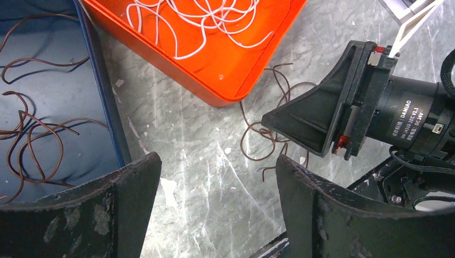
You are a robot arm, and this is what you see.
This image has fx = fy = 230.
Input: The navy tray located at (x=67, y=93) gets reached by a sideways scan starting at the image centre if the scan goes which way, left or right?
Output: Left
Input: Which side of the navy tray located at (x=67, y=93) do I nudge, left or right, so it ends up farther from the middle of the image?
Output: Right
